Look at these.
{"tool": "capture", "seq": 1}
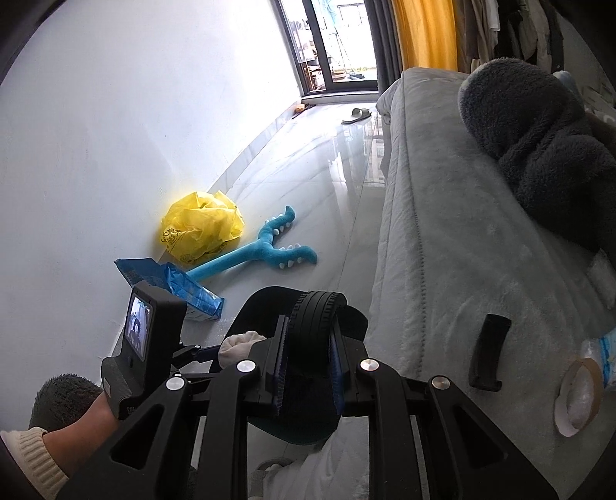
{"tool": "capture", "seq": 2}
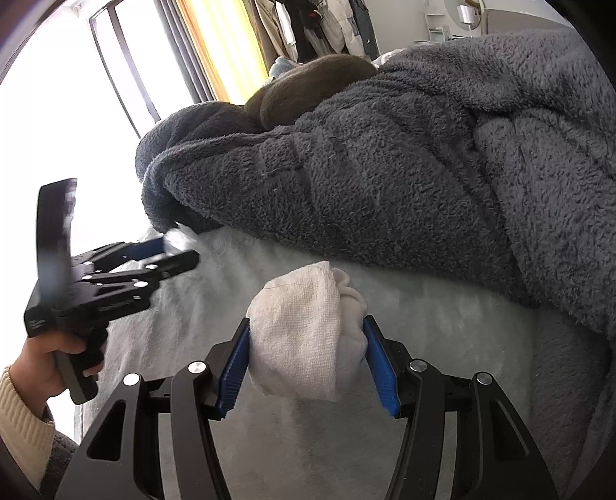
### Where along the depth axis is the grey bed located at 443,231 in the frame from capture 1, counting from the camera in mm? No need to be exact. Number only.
195

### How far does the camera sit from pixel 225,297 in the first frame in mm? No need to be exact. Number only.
755

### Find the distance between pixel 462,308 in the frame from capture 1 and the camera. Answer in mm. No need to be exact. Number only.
146

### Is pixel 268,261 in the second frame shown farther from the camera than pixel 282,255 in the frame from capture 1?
no

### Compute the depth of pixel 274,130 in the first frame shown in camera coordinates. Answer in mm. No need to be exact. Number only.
1478

